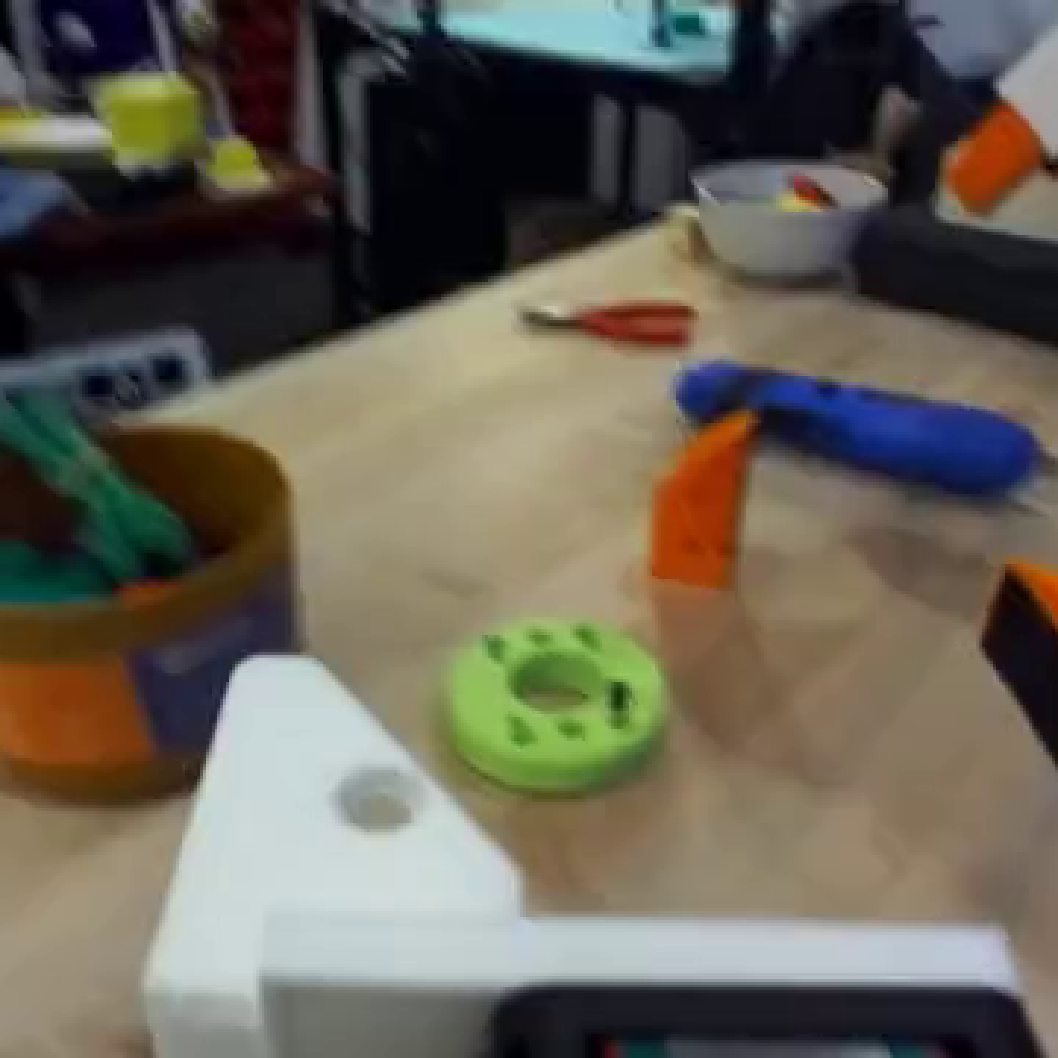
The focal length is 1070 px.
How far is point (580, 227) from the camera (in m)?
2.567
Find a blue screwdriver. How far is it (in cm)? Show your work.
Location: (953, 445)
Opposite edges: (676, 381), (1039, 467)
Apparent size = √((1039 − 676)² + (467 − 381)²) = 373 px
Actual size ≈ 20.6 cm
Depth = focal length × actual size ÷ apparent size = 1070 × 20.6 ÷ 373 = 59.1 cm
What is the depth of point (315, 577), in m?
0.525
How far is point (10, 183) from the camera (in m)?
1.523
